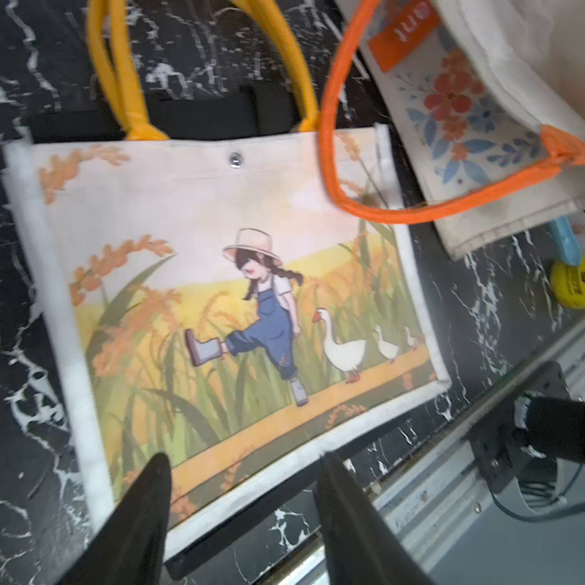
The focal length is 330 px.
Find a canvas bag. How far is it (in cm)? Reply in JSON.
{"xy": [132, 214], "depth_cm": 21.9}
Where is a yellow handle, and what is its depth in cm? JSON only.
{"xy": [119, 80], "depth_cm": 21.8}
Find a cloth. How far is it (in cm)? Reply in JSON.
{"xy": [268, 334], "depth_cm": 25.8}
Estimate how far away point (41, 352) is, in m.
0.214
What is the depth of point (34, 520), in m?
0.203
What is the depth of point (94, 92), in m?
0.245
